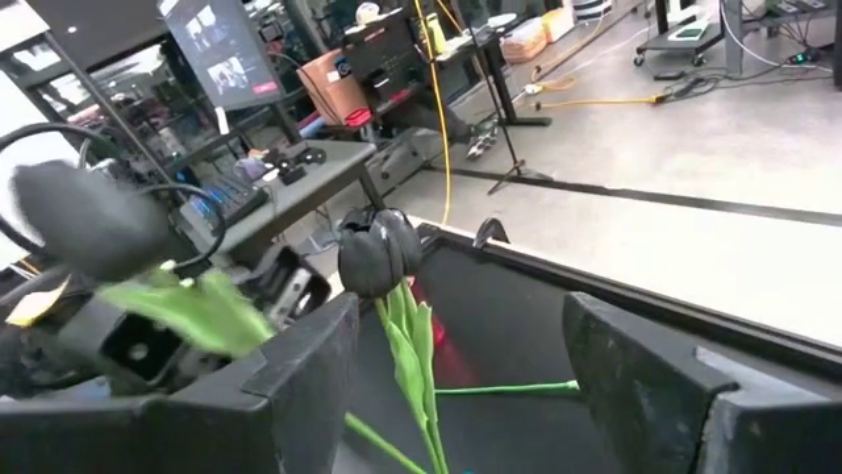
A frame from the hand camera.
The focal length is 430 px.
TCP aim correction toward the stem at (519, 390): Right 97 millimeters and down 297 millimeters.
the dark tulip at (390, 217) sideways distance from gripper: Left 35 millimeters.
jaw tips to the dark tulip at (390, 217) forward along the approach axis: 154 millimeters.
forward gap from the jaw tips along the gripper's axis to the stem at (519, 390): 320 millimeters.
